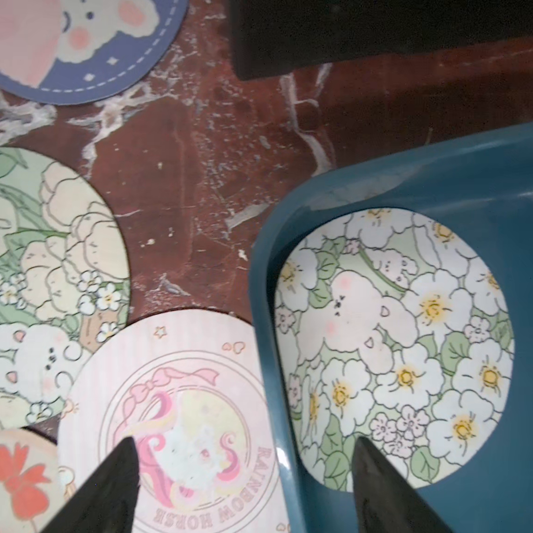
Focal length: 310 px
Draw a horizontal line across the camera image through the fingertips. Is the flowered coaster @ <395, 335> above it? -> Yep
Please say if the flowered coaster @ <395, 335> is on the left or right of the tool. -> right
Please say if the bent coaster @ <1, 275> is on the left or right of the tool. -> left
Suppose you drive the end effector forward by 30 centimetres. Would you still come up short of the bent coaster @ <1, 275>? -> Nope
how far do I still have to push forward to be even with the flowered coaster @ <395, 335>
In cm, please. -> 10.8
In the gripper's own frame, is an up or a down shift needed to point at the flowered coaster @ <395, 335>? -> down
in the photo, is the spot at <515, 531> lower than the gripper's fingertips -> Yep
